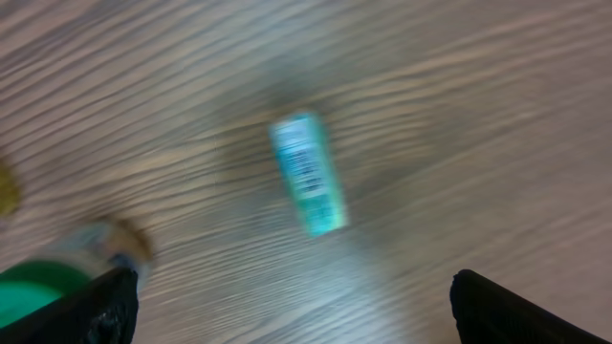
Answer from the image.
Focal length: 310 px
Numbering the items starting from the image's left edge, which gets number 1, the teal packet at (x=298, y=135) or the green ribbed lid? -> The green ribbed lid
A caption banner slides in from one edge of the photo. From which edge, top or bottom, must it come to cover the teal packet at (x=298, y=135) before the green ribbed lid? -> Top
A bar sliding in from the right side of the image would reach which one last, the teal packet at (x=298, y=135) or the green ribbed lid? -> The green ribbed lid
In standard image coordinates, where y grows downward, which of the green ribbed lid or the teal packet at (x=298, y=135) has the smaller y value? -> The teal packet
